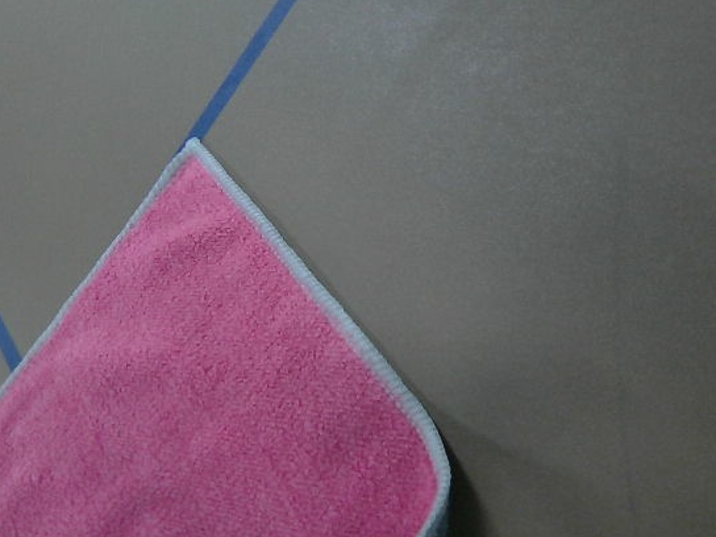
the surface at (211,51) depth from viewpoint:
0.294 metres
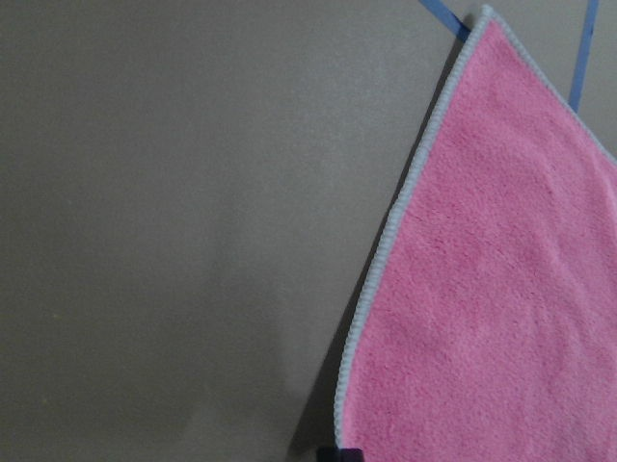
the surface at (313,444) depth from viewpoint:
0.167 metres
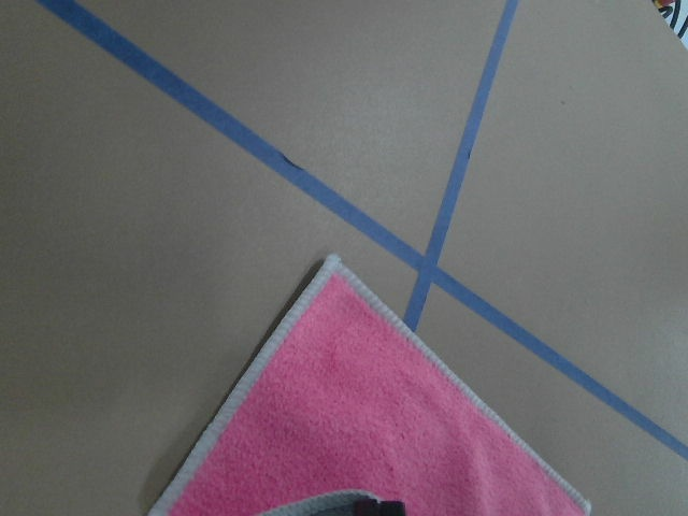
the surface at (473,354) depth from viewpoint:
0.285 metres
